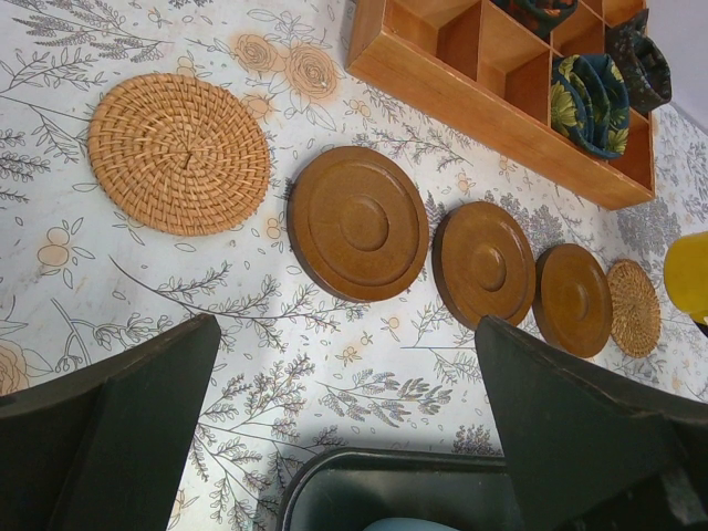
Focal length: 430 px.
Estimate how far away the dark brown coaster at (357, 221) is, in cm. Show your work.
Real size ≈ 10.8 cm
Opposite edges: (358, 147), (358, 301)
Size in the image = 301 − 147 = 154 px
Depth = focal length × real size ÷ size in the image = 430 × 10.8 ÷ 154 = 30.2 cm
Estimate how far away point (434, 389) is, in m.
0.316
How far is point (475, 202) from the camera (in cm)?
35.3
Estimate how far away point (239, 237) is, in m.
0.259
